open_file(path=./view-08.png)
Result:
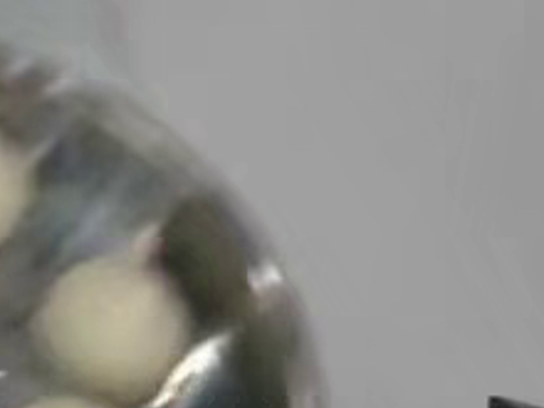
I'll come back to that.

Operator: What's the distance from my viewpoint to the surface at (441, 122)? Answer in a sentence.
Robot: Its depth is about 57.4 centimetres.
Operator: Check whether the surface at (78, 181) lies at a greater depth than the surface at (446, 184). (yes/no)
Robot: no
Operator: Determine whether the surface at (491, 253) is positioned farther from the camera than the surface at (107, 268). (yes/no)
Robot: yes
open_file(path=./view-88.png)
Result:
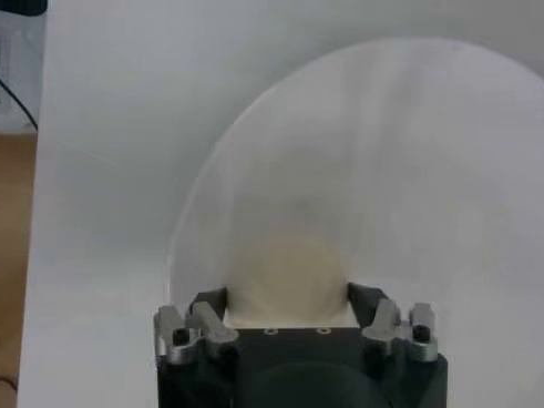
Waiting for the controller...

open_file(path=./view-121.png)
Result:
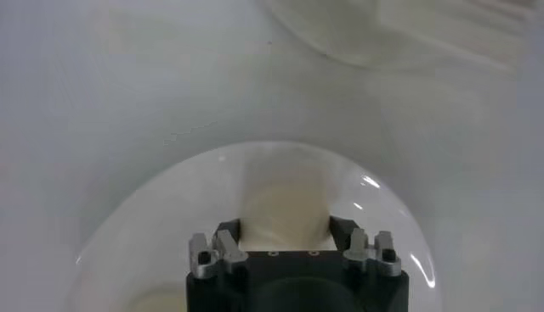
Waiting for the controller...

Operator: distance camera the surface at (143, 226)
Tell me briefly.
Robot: Approximately 20.5 centimetres.
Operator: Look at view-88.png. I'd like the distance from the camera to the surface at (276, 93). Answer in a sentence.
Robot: The surface at (276, 93) sits about 20.9 centimetres away.
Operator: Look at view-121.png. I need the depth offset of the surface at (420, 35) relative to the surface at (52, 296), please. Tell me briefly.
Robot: Roughly 6.0 centimetres farther from the camera.
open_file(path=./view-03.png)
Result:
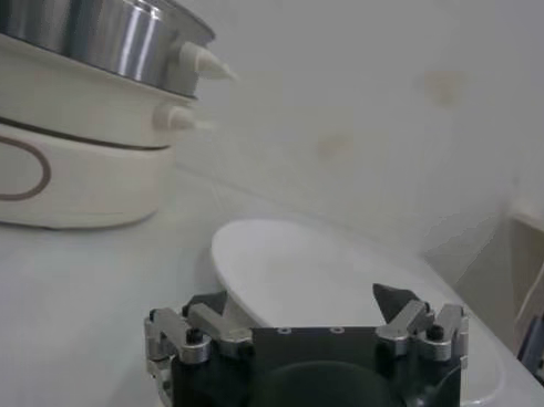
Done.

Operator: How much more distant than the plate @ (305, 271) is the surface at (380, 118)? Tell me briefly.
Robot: Just about 26.0 centimetres.
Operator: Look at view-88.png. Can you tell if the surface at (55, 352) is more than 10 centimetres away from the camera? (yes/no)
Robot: yes
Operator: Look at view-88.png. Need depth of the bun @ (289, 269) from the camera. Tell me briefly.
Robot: About 23.6 centimetres from the camera.
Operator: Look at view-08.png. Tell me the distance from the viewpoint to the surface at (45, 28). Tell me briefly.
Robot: Looks like 82.6 centimetres.
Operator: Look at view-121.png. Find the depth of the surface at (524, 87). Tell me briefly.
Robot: 29.5 centimetres from the camera.
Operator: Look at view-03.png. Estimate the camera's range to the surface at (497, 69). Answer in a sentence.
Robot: It's about 67.0 centimetres away.
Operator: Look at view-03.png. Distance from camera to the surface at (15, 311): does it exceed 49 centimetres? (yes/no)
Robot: no
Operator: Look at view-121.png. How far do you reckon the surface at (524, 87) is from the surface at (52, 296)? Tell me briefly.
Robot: Just about 47.5 centimetres.
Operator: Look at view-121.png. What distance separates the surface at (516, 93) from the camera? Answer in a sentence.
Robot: I'd say 29.4 centimetres.
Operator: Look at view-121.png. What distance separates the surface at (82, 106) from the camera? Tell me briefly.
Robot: Roughly 21.2 centimetres.
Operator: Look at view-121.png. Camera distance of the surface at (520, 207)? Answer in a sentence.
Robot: That's 29.5 centimetres.
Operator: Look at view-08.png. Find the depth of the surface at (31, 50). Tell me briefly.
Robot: Estimated at 79.0 centimetres.
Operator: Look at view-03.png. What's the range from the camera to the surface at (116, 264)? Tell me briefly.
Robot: Depth: 32.0 centimetres.
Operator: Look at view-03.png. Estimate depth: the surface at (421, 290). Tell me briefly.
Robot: 47.4 centimetres from the camera.
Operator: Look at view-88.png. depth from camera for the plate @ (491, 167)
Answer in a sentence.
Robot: The camera is 24.2 centimetres from the plate @ (491, 167).
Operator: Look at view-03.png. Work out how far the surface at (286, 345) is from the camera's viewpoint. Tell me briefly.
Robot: 15.0 centimetres from the camera.
